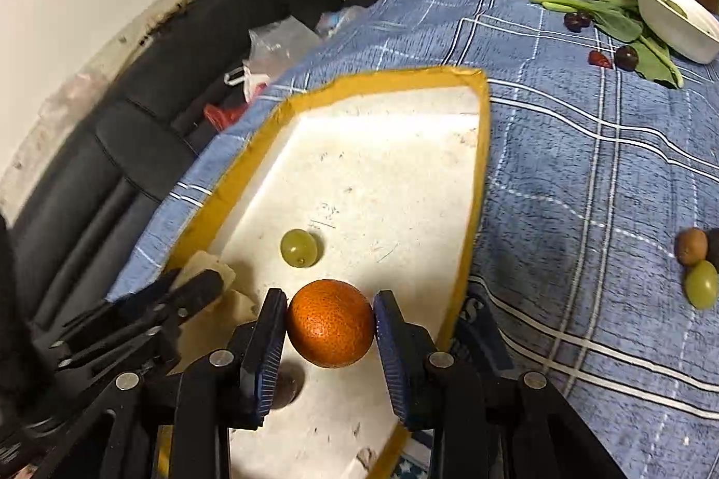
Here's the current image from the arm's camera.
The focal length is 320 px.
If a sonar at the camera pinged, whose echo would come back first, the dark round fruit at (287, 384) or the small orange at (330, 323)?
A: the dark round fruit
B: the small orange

B

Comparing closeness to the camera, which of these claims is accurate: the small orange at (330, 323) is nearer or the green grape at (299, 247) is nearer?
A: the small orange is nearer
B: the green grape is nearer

A

